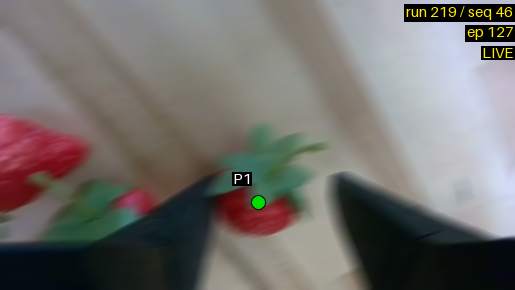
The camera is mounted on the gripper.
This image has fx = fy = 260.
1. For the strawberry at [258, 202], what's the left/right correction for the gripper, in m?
Taken left-right from the claw, the strawberry at [258, 202] is located 0.010 metres to the left.
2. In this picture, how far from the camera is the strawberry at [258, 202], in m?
The distance from the camera to the strawberry at [258, 202] is 0.100 metres.
